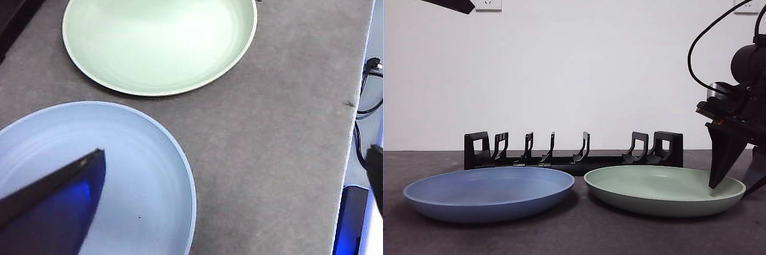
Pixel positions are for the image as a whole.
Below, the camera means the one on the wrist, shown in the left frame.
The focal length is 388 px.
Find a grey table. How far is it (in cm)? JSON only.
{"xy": [299, 46], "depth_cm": 41.7}
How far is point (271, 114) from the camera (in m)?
0.374
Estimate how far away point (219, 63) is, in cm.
40.4
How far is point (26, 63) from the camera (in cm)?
40.1
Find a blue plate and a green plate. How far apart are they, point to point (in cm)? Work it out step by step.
Blue plate: at (141, 171), depth ≈ 33.6 cm
Green plate: at (145, 31), depth ≈ 42.2 cm
Gap in the image plane ≈ 13.4 cm
Depth gap = 42.2 - 33.6 = 8.6 cm
Total distance = √(gap in the image plane² + depth gap²) = √(13.4² + 8.6²) = 15.9 cm
